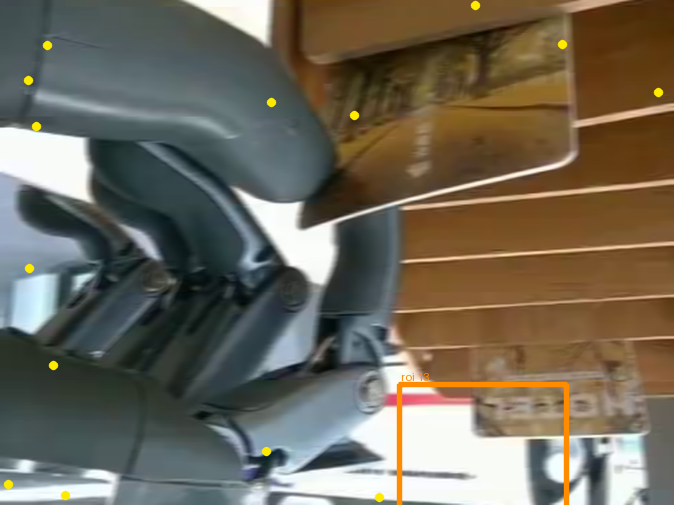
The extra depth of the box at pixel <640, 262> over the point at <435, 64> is 6.1 cm.
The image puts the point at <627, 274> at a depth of 18.1 cm.
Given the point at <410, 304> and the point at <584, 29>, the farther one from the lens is the point at <410, 304>.
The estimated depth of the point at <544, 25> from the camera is 11.2 cm.
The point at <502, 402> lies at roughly 20.2 cm from the camera.
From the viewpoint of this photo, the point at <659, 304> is 19.8 cm away.
